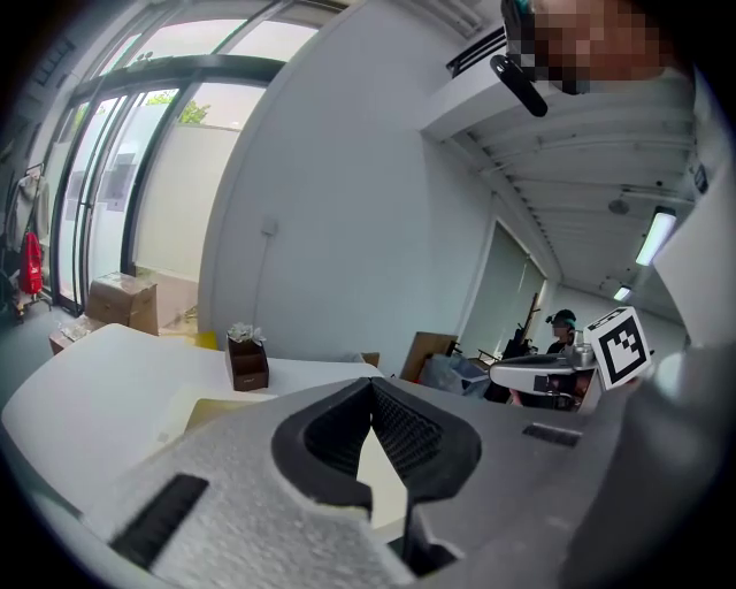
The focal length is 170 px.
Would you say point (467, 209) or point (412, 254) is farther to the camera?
point (467, 209)

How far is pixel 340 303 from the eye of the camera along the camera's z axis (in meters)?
1.18

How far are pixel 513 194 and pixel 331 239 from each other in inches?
87.85

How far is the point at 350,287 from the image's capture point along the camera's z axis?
46.39 inches

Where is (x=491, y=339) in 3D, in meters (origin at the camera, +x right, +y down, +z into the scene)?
(2.004, 0.758, 2.437)

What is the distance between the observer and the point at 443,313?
5.318ft

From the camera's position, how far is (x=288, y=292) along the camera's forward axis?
3.392 ft

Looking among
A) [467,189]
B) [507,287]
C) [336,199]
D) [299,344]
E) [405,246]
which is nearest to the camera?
[336,199]

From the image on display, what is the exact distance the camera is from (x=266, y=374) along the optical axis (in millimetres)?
422

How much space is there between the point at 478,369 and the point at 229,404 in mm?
1944

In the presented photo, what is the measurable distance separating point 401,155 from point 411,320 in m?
1.32

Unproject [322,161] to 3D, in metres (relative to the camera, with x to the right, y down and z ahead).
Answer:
(-0.287, -0.827, 0.915)

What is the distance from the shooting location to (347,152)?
0.95 metres

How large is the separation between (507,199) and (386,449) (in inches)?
98.58

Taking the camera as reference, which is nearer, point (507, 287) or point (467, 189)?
point (467, 189)

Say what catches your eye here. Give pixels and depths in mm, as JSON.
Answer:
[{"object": "white wall", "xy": [344, 206], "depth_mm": 1038}]

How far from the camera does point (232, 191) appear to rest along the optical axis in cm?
77.0

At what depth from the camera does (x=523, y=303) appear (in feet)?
9.06
